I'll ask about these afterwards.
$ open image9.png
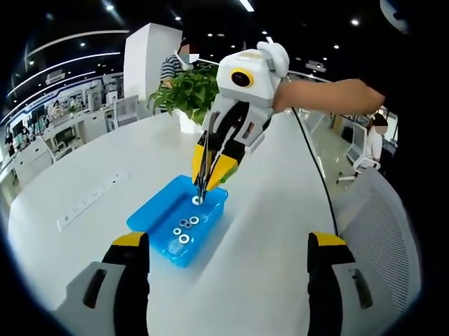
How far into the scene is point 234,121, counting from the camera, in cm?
20.9
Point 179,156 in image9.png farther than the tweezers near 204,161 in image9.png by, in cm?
32.8
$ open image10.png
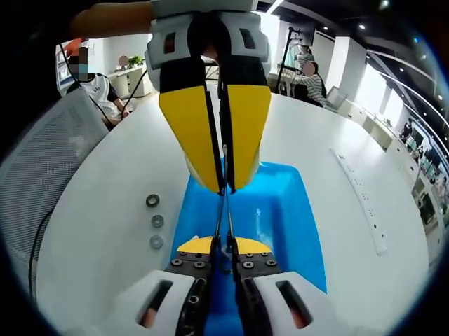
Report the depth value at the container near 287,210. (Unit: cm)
16.0
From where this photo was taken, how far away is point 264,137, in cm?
30.7
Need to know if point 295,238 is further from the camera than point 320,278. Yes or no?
yes
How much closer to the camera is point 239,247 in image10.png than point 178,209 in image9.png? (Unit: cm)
20.8
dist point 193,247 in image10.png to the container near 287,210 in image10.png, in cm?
11.8
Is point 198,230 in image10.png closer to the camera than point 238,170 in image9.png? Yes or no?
yes
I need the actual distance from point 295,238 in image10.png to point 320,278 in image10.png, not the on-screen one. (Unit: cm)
5.7
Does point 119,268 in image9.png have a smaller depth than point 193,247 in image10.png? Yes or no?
yes
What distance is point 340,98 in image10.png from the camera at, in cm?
145.4
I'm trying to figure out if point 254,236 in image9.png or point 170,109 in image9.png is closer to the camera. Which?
point 254,236 in image9.png
